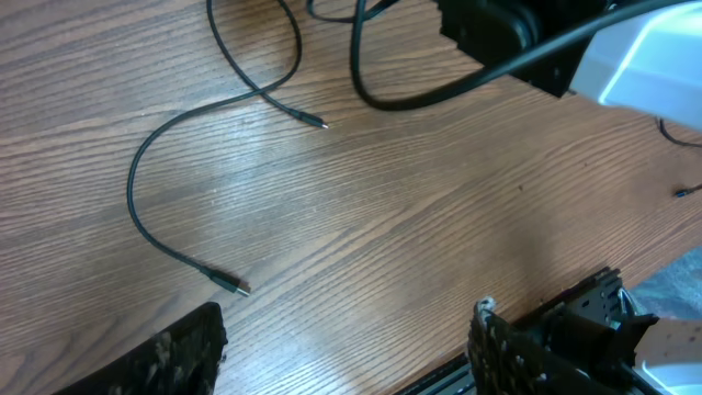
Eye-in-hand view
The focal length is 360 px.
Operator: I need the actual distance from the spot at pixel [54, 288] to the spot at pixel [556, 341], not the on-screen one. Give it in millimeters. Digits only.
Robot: 530
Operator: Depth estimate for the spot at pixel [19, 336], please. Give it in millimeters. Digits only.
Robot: 281
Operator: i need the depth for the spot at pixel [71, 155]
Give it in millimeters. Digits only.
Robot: 288
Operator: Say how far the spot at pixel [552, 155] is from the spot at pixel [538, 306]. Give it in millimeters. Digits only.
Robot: 211
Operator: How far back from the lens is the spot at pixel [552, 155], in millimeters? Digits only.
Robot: 491
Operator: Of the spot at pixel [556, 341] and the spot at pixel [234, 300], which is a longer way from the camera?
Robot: spot at pixel [556, 341]
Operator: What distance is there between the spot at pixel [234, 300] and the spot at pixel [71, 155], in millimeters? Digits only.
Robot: 184
